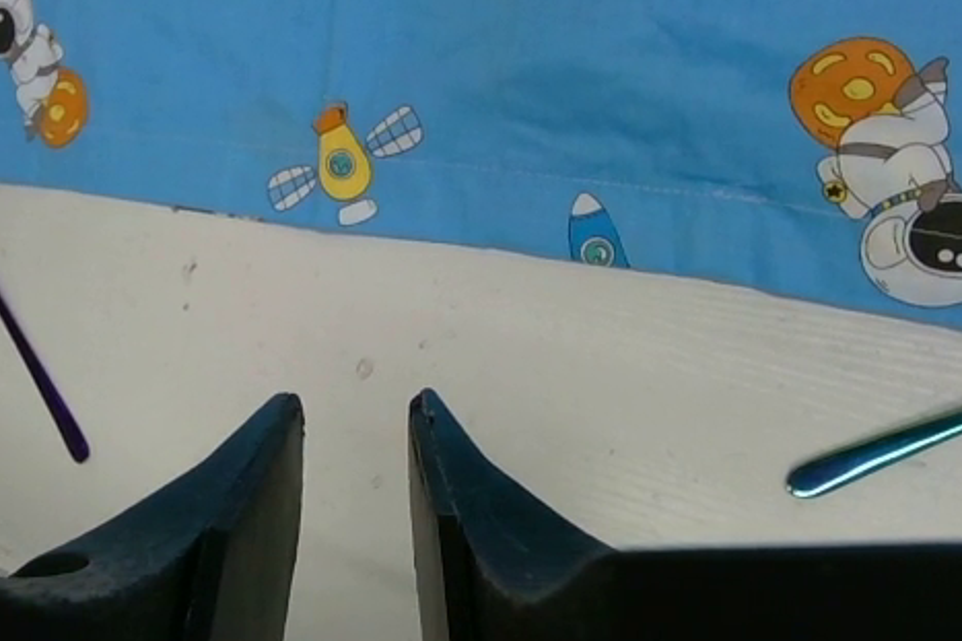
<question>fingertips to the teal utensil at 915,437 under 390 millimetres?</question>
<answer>yep</answer>
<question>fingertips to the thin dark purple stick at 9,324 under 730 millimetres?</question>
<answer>yep</answer>
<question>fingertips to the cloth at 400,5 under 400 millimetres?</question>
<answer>yep</answer>
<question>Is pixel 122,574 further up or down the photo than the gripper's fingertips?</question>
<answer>down</answer>
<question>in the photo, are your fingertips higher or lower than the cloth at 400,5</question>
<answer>lower</answer>
